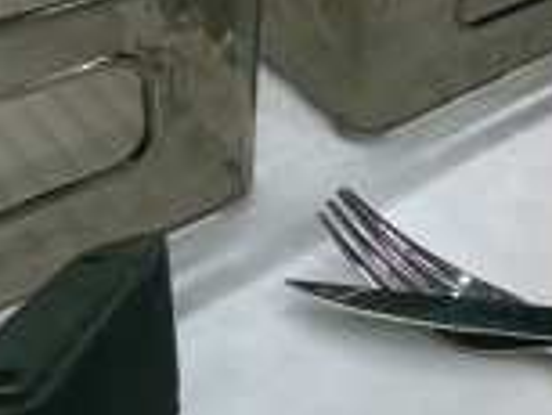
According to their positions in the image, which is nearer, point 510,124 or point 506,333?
point 506,333

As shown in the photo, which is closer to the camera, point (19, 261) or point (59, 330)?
point (59, 330)

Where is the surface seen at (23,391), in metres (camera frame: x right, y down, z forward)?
(-0.020, 0.015, 0.067)

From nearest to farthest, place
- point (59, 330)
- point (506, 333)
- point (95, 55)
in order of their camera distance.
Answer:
point (59, 330)
point (95, 55)
point (506, 333)

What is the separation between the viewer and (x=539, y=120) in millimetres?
259

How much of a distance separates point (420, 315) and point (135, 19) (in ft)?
0.31

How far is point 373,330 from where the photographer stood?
0.20 meters

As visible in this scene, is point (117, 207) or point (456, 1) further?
point (456, 1)

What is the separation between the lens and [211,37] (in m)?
0.18

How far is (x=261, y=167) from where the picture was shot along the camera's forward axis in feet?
0.78

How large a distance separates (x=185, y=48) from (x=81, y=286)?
9.9cm

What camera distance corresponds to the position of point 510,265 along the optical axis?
0.700ft

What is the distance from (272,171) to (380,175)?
0.107 feet

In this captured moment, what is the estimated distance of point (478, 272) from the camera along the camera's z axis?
211 millimetres

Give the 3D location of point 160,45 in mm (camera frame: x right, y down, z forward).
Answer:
(-23, -34, 170)

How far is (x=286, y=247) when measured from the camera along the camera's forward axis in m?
0.21

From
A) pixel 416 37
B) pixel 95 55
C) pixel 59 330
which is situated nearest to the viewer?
pixel 59 330

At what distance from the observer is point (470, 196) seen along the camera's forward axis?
0.23 meters

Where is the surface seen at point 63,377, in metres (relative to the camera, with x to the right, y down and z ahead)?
(-0.018, 0.015, 0.071)

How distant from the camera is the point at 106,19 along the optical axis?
158mm

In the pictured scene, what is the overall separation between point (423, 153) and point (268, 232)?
0.06 meters

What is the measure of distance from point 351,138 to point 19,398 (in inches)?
7.50

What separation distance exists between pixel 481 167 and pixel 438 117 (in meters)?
0.03
